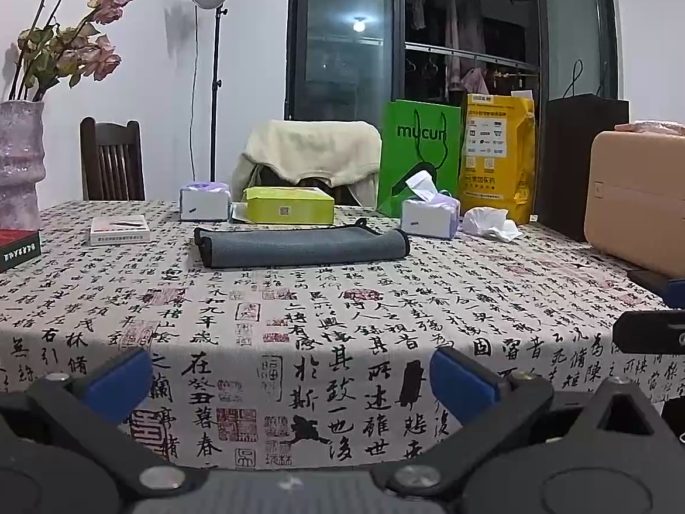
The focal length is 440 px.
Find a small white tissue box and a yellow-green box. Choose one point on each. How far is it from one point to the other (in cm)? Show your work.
Small white tissue box: pixel (205, 201), depth ≈ 84.3 cm
Yellow-green box: pixel (290, 205), depth ≈ 84.8 cm
Difference across the image ≈ 16.6 cm
Depth difference = 84.8 - 84.3 = 0.5 cm
Total distance = √(difference across the image² + depth difference²) = √(16.6² + 0.5²) = 16.6 cm
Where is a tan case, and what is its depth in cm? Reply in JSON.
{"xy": [663, 204], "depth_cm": 50.6}
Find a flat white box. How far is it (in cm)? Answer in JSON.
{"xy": [119, 229], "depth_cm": 65.2}
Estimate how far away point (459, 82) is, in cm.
325.4
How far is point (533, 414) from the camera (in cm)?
7.5
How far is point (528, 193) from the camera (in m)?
0.982
